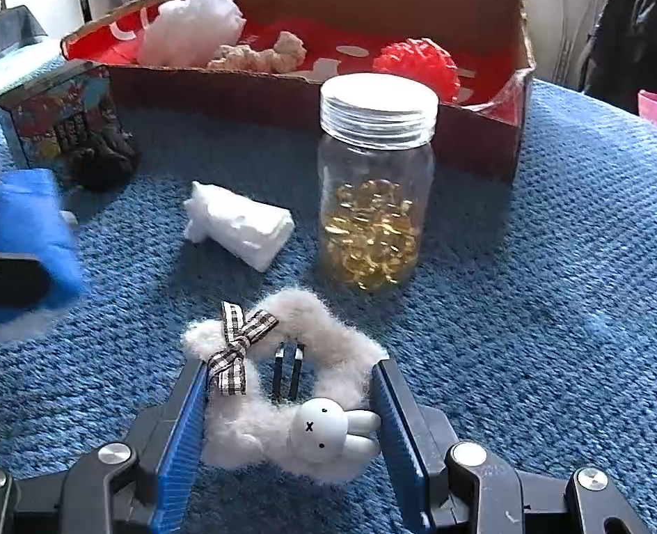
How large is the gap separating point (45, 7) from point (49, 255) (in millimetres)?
1888

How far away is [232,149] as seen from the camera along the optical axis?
25.3cm

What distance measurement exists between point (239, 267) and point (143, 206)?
2.92 inches

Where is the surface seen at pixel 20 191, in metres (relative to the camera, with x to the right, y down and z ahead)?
(-0.123, -0.030, 0.139)

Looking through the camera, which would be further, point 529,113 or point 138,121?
point 529,113

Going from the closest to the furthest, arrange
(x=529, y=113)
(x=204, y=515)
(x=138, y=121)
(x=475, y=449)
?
(x=475, y=449)
(x=204, y=515)
(x=138, y=121)
(x=529, y=113)

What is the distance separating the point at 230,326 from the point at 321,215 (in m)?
0.070

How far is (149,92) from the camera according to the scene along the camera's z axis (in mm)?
276

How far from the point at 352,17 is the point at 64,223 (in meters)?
0.414

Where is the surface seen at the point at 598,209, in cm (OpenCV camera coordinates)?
(16.7, -3.4, 22.5)

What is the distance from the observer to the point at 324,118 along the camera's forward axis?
0.476ft

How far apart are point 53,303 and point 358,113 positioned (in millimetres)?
122

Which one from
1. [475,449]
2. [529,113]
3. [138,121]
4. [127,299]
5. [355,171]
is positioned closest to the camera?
[475,449]

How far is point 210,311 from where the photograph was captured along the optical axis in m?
0.169

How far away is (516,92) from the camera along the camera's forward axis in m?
0.189

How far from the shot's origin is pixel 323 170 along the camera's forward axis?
160mm

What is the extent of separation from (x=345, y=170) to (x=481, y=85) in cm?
26.3

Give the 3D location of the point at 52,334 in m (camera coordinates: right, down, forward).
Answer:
(-0.117, 0.030, 0.155)

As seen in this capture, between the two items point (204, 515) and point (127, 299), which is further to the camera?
point (127, 299)

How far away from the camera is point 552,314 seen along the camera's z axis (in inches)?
6.69

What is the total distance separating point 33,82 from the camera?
198 mm

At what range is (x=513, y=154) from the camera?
21.7cm

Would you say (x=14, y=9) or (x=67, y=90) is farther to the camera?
(x=14, y=9)
